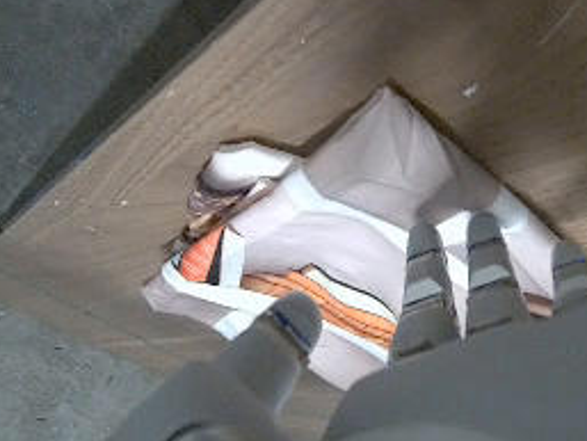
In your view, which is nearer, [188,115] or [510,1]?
[510,1]

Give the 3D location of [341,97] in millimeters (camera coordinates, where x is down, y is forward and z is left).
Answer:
(-46, 205, -21)

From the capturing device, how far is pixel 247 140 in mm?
257

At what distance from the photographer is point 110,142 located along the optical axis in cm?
31.8

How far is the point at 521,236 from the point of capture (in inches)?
7.80

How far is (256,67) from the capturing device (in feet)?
0.693

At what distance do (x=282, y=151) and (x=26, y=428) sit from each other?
83.7 centimetres

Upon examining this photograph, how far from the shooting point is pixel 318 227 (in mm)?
256

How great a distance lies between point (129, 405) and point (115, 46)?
2.052 ft

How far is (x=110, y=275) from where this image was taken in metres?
0.557

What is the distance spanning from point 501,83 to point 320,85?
0.072 meters

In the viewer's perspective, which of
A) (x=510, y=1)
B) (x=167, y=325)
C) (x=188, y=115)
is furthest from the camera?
(x=167, y=325)

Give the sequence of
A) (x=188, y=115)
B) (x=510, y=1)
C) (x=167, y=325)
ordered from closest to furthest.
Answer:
1. (x=510, y=1)
2. (x=188, y=115)
3. (x=167, y=325)

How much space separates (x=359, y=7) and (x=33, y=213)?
0.402 meters

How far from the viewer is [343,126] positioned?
20.9 centimetres

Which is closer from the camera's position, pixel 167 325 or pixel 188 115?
pixel 188 115

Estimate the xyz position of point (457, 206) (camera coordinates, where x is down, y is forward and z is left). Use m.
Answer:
(-0.005, 0.195, -0.067)

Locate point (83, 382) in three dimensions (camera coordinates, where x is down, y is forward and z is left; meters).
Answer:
(0.246, 0.970, 0.333)

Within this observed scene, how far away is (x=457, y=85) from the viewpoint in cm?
17.3

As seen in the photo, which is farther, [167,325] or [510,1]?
[167,325]

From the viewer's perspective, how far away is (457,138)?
0.195 metres

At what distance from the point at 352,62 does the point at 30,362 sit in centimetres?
90.0

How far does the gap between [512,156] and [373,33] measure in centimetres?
7.2
